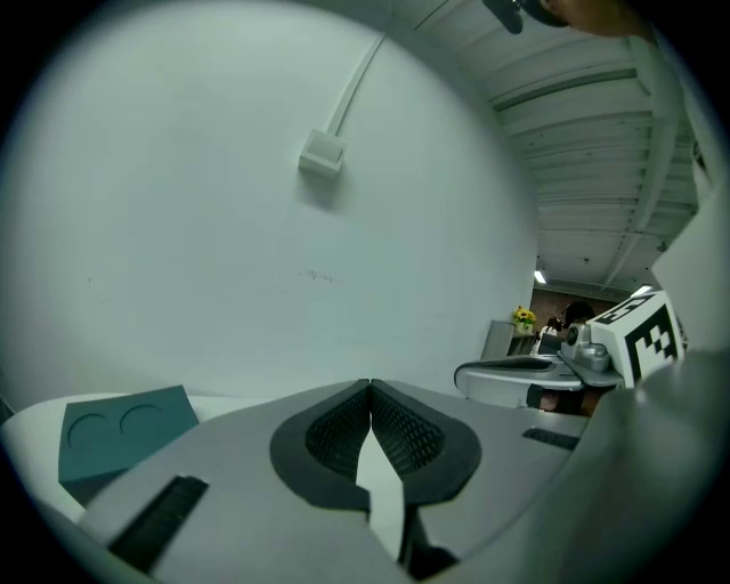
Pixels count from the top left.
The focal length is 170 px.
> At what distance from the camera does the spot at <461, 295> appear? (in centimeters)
The spot at <461, 295> sits about 66.0 centimeters away.
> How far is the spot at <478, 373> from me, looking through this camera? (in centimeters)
The camera is 12.1 centimeters from the spot at <478, 373>.
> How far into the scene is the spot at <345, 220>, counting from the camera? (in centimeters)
Approximately 39.4 centimeters.
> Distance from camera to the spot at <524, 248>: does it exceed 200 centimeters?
No
